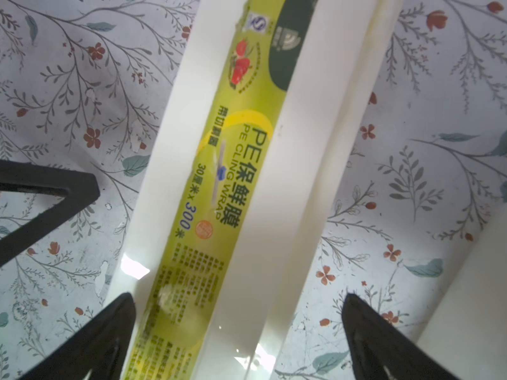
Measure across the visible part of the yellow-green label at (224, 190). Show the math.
Actual span ≈ 2.9 cm
Edges: (188, 179), (250, 199)
Span in the image = √((250 − 188)² + (199 − 179)²) = 65 px
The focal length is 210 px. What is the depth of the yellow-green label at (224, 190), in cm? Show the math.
Depth = focal length × actual span / span in the image = 210 × 2.9 / 65 = 9.4 cm
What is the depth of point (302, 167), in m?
0.091
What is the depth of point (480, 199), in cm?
16.4
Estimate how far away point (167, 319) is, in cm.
9.5
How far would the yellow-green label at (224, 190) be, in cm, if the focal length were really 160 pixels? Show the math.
Depth = focal length × actual span / span in the image = 160 × 2.9 / 65 = 7.1 cm
